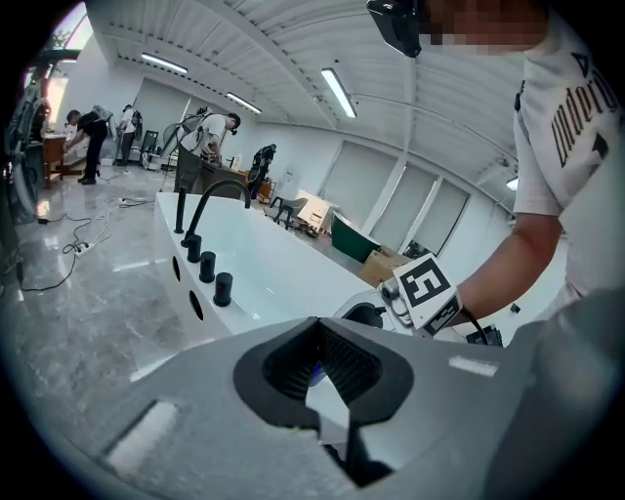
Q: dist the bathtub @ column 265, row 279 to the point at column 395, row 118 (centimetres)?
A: 359.3 centimetres
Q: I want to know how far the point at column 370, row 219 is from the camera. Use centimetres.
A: 363.7 centimetres
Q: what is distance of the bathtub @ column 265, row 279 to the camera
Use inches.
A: 45.2 inches
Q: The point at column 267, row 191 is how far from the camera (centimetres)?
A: 456.9 centimetres
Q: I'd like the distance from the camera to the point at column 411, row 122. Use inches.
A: 74.5 inches
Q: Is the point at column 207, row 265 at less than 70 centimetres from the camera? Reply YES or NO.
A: YES
